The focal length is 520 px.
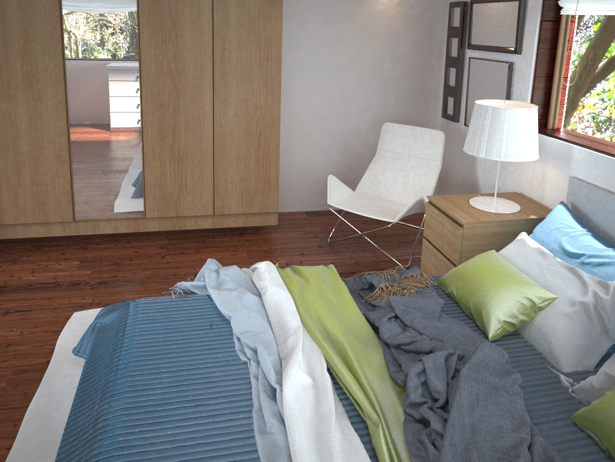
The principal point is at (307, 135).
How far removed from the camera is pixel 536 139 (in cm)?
280

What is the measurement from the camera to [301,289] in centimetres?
223

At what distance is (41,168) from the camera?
322cm

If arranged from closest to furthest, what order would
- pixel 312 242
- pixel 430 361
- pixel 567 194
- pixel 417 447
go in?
pixel 417 447 < pixel 430 361 < pixel 567 194 < pixel 312 242

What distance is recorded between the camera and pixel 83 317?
8.68 feet

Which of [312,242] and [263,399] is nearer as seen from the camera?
[263,399]

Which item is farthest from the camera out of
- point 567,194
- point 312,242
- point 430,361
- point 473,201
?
point 312,242

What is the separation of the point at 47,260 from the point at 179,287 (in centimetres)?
139

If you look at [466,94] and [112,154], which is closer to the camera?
[112,154]

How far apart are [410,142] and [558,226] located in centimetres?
139

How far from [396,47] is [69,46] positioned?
2375 mm

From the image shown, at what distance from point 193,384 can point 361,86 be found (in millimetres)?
2829

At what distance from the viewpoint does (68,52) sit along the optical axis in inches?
123

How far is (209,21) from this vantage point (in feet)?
10.7

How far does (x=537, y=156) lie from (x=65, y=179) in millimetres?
2790

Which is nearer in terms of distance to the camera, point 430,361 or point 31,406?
point 430,361

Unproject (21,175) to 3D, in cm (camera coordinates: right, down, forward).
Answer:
(-175, 24, 320)

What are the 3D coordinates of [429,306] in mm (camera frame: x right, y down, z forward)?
(477, 669, 2057)

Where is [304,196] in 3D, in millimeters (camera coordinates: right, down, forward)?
(-22, 493, 4269)

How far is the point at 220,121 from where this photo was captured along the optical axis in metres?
3.40

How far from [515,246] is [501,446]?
4.05 ft

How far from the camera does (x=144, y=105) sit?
3274 millimetres

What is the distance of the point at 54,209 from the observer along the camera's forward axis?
329 cm
